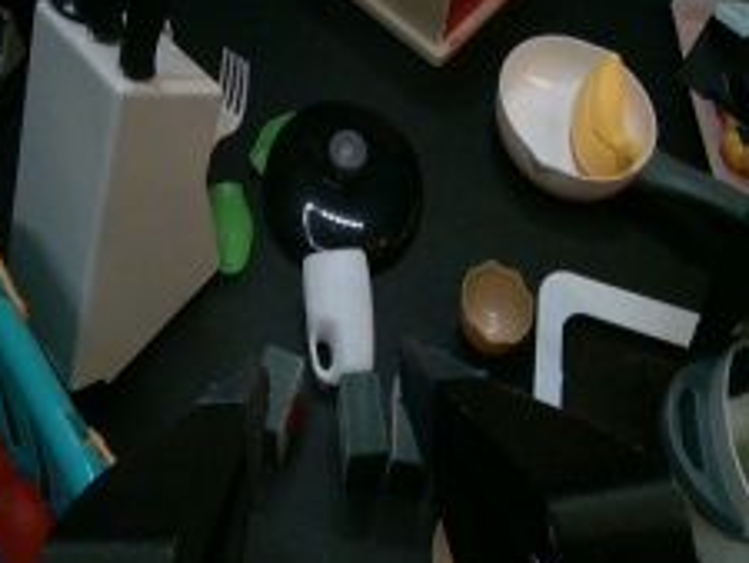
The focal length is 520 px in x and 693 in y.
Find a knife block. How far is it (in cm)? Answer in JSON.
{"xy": [111, 211], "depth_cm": 24.5}
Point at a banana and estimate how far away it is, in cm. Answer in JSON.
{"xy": [604, 144], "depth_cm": 37.2}
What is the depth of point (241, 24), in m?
0.458
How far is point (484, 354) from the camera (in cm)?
31.9
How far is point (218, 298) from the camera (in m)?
0.332
